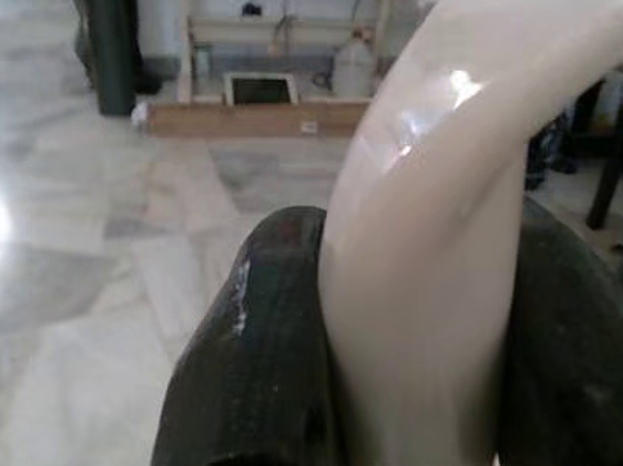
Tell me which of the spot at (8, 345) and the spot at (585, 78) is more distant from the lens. The spot at (8, 345) is the more distant one.
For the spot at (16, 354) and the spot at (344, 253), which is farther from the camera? I think the spot at (16, 354).
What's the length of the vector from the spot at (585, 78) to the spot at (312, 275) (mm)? approx 38 millimeters
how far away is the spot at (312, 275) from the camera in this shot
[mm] It's roughly 69 millimeters from the lens.
